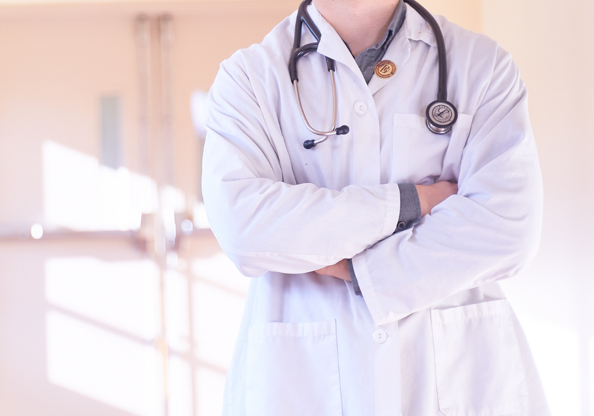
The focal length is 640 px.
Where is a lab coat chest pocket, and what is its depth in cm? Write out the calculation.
Position in the image: (427, 150)
Opposite edges: (392, 157), (465, 142)
Apparent span = √((465 - 392)² + (157 - 142)²) = 75 px
Physical span ≈ 10.8 cm
Distance = focal length · physical span / apparent span = 640 · 10.8 / 75 = 92.2 cm
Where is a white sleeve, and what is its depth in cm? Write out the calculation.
Position in the image: (466, 216)
Opposite edges: (383, 323), (525, 93)
Apparent span = √((525 - 383)² + (323 - 93)²) = 270 px
Physical span ≈ 36.6 cm
Distance = focal length · physical span / apparent span = 640 · 36.6 / 270 = 86.8 cm
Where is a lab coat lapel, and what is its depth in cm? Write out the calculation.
Position in the image: (395, 57)
Opposite edges: (372, 94), (406, 36)
Apparent span = √((406 - 372)² + (94 - 36)²) = 67 px
Physical span ≈ 10.2 cm
Distance = focal length · physical span / apparent span = 640 · 10.2 / 67 = 97.4 cm
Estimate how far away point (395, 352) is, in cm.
87.1
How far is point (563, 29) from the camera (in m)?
1.30
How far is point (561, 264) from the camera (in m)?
1.35
